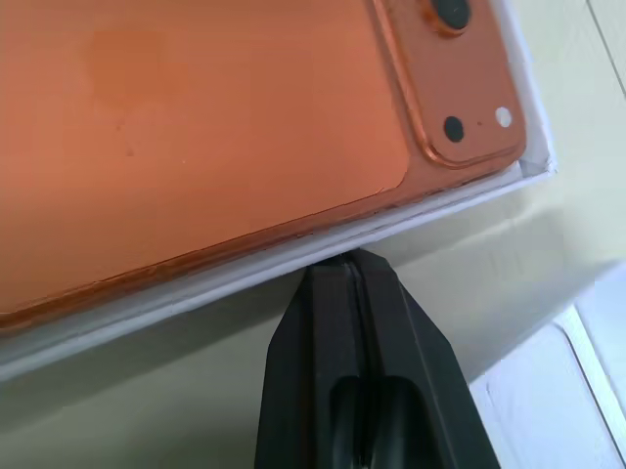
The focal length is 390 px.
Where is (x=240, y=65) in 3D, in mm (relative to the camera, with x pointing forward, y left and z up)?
(79, 14, 35)

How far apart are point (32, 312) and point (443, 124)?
9.9 cm

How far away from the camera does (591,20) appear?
18.3cm

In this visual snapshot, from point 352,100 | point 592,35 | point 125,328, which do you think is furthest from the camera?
point 592,35

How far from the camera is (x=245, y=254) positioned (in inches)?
3.04

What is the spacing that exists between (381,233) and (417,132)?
0.094 feet

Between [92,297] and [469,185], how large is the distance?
95 millimetres

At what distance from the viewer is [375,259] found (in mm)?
83

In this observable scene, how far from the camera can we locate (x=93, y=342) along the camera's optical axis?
6.4cm

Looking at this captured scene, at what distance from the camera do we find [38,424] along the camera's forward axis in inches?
2.93

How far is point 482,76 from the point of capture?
0.355ft

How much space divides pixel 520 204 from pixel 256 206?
0.350 feet

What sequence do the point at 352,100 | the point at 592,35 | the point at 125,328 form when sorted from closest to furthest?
the point at 125,328 → the point at 352,100 → the point at 592,35

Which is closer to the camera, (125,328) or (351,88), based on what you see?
(125,328)

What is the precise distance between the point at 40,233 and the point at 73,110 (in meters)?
0.02

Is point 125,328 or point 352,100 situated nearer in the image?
point 125,328

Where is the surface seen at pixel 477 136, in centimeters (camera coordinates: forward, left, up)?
(10.5, -4.6, 2.7)

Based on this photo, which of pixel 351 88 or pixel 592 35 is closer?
pixel 351 88

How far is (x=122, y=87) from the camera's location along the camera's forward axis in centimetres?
7.2

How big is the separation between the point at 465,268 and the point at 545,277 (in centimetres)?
3.6

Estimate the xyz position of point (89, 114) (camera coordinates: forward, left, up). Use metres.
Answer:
(0.069, 0.040, 0.022)

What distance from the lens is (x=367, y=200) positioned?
0.09 m

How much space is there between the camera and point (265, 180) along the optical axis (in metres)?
0.08
